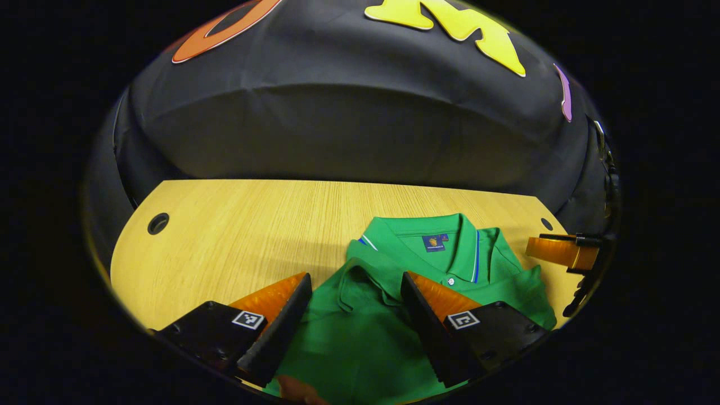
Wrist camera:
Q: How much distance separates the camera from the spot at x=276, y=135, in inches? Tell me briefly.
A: Looks like 8.3 inches.
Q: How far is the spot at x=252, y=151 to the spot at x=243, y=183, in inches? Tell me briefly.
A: Straight line: 2.7 inches.
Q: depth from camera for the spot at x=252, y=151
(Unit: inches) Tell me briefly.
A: Approximately 8.8 inches.
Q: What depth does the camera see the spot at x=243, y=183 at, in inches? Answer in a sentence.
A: The depth is 10.1 inches.
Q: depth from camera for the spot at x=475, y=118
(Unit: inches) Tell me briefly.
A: Somewhere near 8.0 inches.
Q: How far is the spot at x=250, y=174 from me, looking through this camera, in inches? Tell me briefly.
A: Estimated at 10.1 inches.
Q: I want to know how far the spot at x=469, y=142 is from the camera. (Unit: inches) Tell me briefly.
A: About 9.4 inches.
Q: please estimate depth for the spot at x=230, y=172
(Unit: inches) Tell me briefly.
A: Maybe 9.7 inches.
